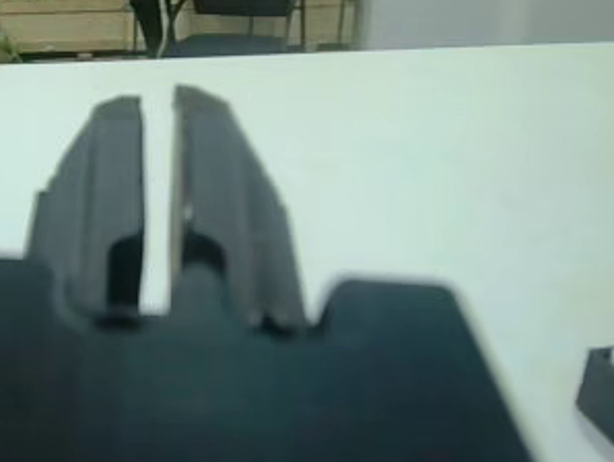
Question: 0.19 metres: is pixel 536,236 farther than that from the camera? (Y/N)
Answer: Y

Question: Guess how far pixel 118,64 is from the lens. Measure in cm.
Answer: 64.1

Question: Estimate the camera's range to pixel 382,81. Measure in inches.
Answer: 23.0

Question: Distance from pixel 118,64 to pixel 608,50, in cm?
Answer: 52.0

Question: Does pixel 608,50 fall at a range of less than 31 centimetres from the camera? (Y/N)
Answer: N

